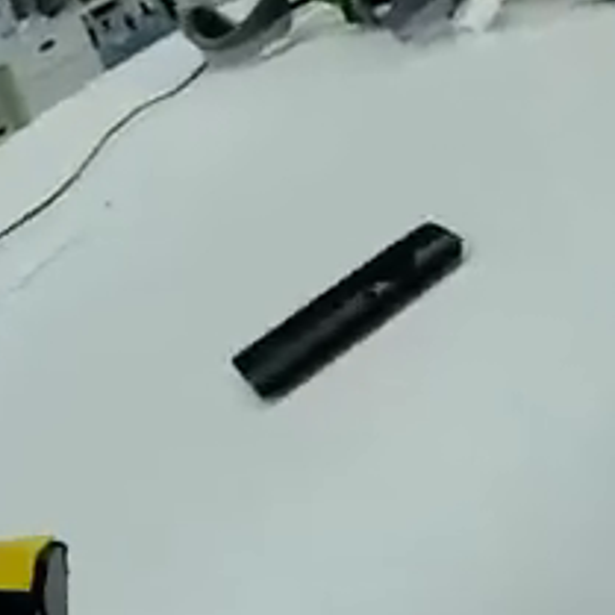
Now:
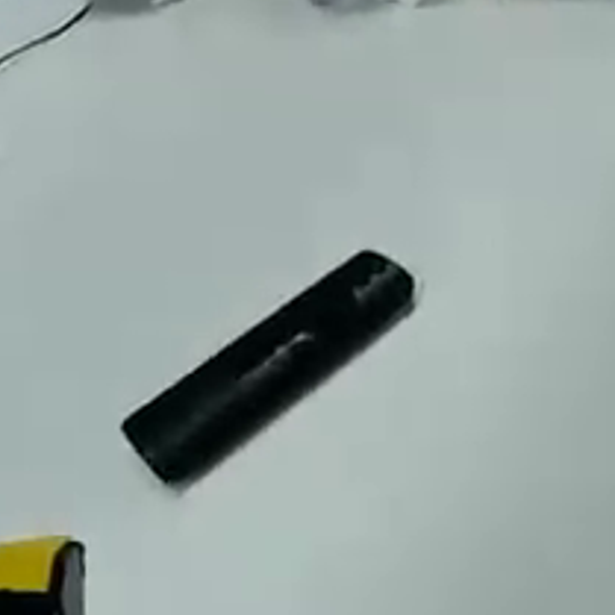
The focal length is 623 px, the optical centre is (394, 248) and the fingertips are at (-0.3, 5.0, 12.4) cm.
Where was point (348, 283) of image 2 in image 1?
[411, 247]
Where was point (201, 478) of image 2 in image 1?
[292, 391]
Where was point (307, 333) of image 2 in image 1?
[379, 284]
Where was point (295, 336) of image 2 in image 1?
[369, 287]
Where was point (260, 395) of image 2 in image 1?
[340, 330]
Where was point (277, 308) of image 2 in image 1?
[352, 272]
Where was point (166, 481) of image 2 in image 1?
[264, 396]
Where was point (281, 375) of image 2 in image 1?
[357, 314]
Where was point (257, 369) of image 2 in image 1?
[338, 311]
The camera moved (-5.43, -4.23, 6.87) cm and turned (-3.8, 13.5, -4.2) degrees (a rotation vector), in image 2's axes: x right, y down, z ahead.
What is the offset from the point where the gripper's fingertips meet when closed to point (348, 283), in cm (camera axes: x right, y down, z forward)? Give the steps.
In image 1: (411, 247)
Lens distortion: small
Corrected for the turn = (411, 247) rotated by (3.8, -13.5, 4.2) degrees = (264, 201)
Disparity in x = 264 - 348 = -84 px
Pixels from centre = 264 - 394 = -130 px
Depth = (focal length * move right - pixels from centre * move ahead) / disparity = (623 * (-5.43) - (-130) * 6.87) / (-84) = (-3382.89 - (-893.1)) / (-84) = -2489.79 / (-84) = 29.6 cm
Right of the camera = (x - centre x) * depth / focal length = (348 - 394) * 29.6 / 623 = -2.2 cm
Down from the camera = (y - centre y) * depth / focal length = (283 - 248) * 29.6 / 623 = 1.7 cm
From the fingertips = (right, down, depth) - fingertips = (-2.2, 1.7, 29.6) - (-0.3, 5.0, 12.4) = (-1.9, -3.3, 17.2) cm
Is that point where the fingertips would close? no
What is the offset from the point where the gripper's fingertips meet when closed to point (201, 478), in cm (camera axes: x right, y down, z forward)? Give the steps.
In image 1: (292, 391)
Lens distortion: too large to triangulate
Depth by eye: about 23.4 cm
Right of the camera: about -7.9 cm
Down from the camera: about 9.4 cm
From the fingertips = (right, down, depth) - fingertips = (-7.9, 9.4, 23.4) - (-0.3, 5.0, 12.4) = (-7.6, 4.4, 11.0) cm
Is that point where the fingertips would close? no
